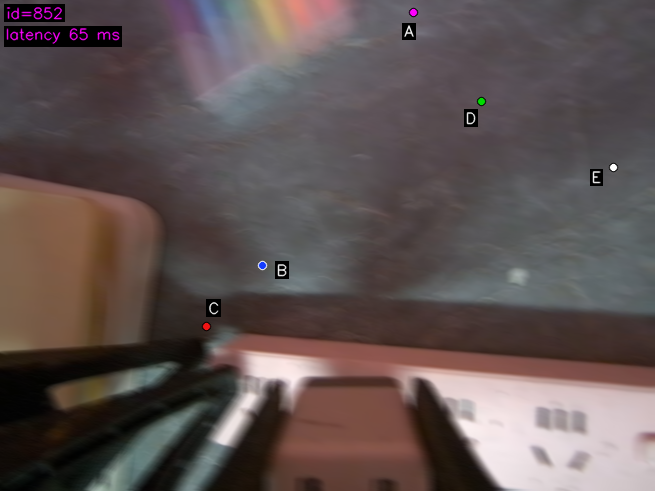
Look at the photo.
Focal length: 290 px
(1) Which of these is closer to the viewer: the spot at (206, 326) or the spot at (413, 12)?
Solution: the spot at (413, 12)
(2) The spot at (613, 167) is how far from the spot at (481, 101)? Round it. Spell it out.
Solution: three inches
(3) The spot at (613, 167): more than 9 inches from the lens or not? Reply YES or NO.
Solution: NO
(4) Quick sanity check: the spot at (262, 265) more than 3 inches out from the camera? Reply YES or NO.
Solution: YES
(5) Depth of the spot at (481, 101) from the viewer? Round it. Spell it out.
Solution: six inches
